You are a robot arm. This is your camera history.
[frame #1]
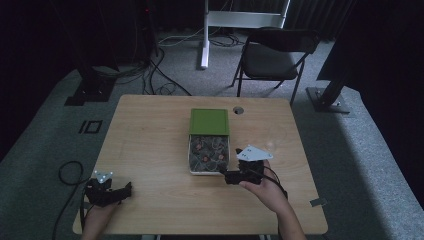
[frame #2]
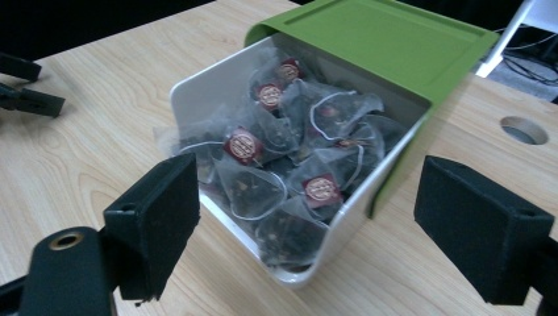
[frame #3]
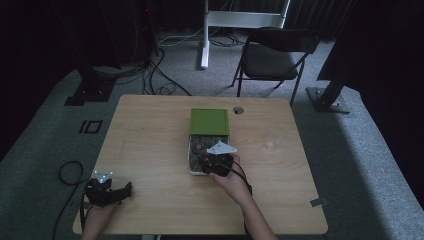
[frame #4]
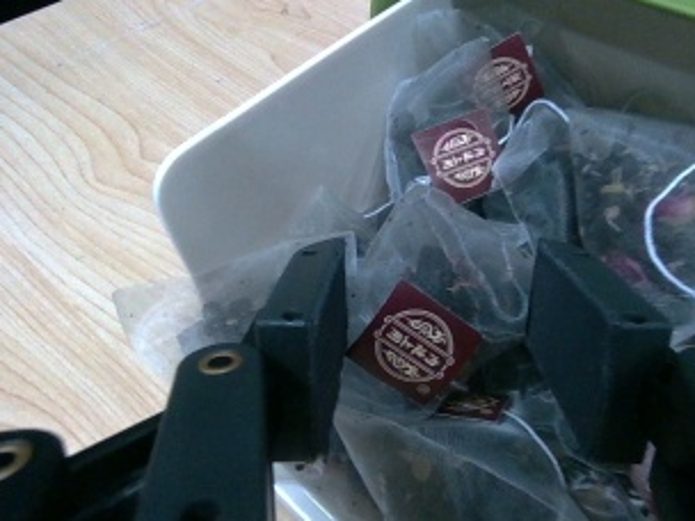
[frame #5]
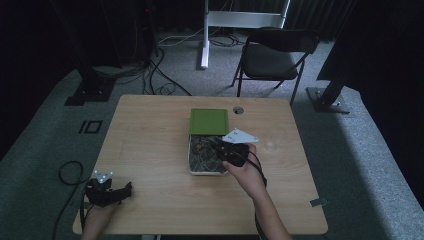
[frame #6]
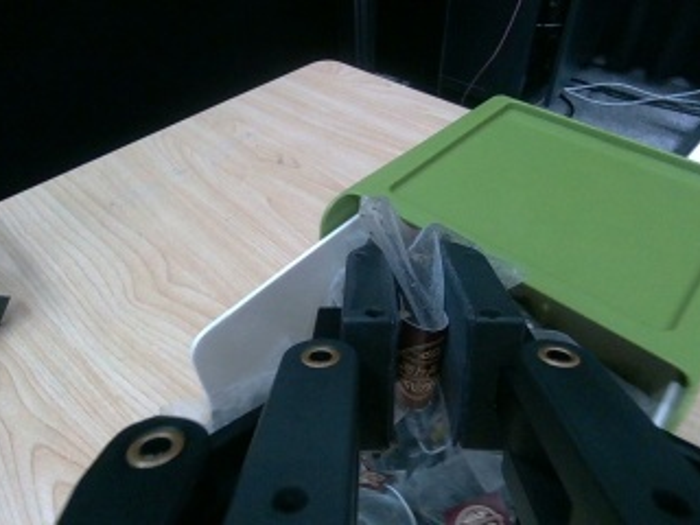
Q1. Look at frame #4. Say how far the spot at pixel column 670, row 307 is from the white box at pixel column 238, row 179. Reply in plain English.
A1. The distance from the spot at pixel column 670, row 307 to the white box at pixel column 238, row 179 is 9.2 centimeters.

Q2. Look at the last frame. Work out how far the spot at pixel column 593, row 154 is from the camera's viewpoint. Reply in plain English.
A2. The range from the camera to the spot at pixel column 593, row 154 is 22.4 centimeters.

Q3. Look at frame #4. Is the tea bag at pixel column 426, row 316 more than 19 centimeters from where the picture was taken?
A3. nope

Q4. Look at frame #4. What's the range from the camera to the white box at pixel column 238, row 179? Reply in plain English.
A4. The white box at pixel column 238, row 179 lies at roughly 11.3 centimeters from the camera.

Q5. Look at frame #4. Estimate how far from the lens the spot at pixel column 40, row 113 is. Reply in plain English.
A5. In camera coordinates, the spot at pixel column 40, row 113 has a depth of 30.3 centimeters.

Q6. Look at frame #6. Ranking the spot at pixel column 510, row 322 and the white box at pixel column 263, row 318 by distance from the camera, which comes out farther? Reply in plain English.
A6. Of the pair the spot at pixel column 510, row 322 and the white box at pixel column 263, row 318, the one farther out is the white box at pixel column 263, row 318.

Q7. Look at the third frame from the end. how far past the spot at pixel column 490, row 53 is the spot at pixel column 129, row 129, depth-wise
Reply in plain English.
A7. The spot at pixel column 129, row 129 sits deeper in the scene than the spot at pixel column 490, row 53, by 16.5 centimeters.

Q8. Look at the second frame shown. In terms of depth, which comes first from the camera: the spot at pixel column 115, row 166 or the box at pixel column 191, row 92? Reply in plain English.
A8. Looking at the spot at pixel column 115, row 166 and the box at pixel column 191, row 92, the camera sits closer to the box at pixel column 191, row 92.

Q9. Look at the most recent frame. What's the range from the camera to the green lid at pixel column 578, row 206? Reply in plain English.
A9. In camera coordinates, the green lid at pixel column 578, row 206 has a depth of 19.5 centimeters.

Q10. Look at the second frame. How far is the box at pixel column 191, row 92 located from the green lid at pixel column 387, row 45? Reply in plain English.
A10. The actual distance between the box at pixel column 191, row 92 and the green lid at pixel column 387, row 45 is close to 14.3 centimeters.

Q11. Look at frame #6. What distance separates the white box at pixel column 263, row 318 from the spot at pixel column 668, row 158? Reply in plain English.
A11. A straight line from the white box at pixel column 263, row 318 to the spot at pixel column 668, row 158 would be 19.7 centimeters long.

